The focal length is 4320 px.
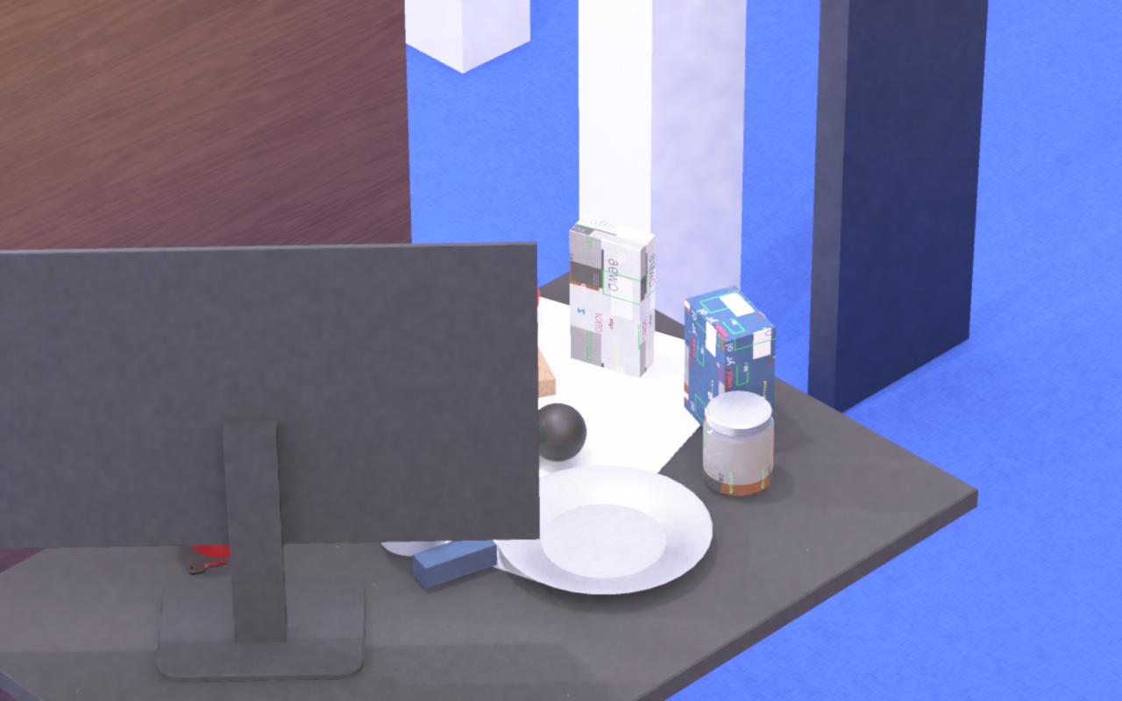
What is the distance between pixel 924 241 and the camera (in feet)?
20.506

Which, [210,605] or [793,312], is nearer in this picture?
[210,605]

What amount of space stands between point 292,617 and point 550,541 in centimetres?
30.9

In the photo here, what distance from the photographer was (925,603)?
19.392 feet

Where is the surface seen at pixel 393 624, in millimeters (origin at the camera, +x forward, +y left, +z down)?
(4640, 180, 294)

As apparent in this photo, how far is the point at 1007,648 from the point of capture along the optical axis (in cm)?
582.6

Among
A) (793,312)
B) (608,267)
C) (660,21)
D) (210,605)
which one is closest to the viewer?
(210,605)

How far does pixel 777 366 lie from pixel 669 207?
40.9 centimetres

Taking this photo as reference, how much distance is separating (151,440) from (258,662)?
10.81 inches

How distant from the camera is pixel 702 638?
15.148 ft

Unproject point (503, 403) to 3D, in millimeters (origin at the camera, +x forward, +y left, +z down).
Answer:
(4464, 59, 55)

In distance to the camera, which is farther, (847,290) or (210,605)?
(847,290)

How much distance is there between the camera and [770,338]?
4.842 metres

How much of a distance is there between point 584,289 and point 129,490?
70.7 cm

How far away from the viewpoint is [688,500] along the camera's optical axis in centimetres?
478.9

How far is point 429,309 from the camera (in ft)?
14.426

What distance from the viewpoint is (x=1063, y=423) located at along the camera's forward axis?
626.3 cm

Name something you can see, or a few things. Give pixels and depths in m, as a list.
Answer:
- monitor [268, 423]: 4.465 m
- jar [738, 443]: 4.782 m
